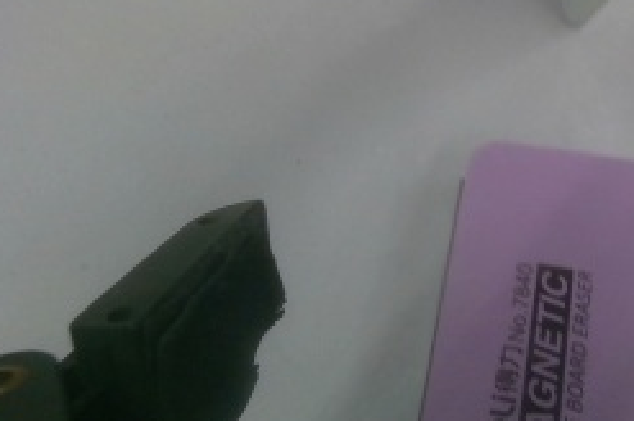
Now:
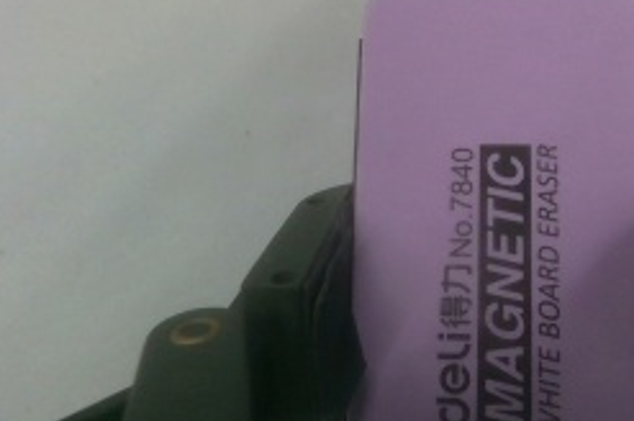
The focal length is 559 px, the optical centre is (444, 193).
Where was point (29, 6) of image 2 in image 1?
[111, 49]
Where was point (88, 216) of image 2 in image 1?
[159, 235]
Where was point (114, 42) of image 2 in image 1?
[183, 80]
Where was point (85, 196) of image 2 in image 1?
[157, 216]
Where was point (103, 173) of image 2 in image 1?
[173, 196]
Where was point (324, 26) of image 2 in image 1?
[369, 66]
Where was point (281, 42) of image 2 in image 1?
[330, 80]
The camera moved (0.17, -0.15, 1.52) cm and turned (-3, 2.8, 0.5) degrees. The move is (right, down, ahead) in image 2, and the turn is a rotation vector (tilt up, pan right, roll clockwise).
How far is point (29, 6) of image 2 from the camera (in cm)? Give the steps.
In image 1: (111, 49)
Lens distortion: small
Corrected for the turn = (111, 49) rotated by (3, -2.8, -0.5) degrees = (66, 15)
Disparity in x = 66 − 29 = 37 px
Pixels from centre = 66 − 444 = -378 px
Depth = (focal length × move right − pixels from centre × move ahead) / disparity = (559 × 0.17 − (-378) × 1.52) / 37 = (95.03 − (-574.56)) / 37 = 669.59 / 37 = 18.1 cm
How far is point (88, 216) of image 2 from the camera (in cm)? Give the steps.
In image 1: (159, 235)
Lens distortion: small
Corrected for the turn = (159, 235) rotated by (3, -2.8, -0.5) degrees = (125, 209)
Disparity in x = 125 − 88 = 37 px
Pixels from centre = 125 − 444 = -319 px
Depth = (focal length × move right − pixels from centre × move ahead) / disparity = (559 × 0.17 − (-319) × 1.52) / 37 = (95.03 − (-484.88)) / 37 = 579.91 / 37 = 15.7 cm
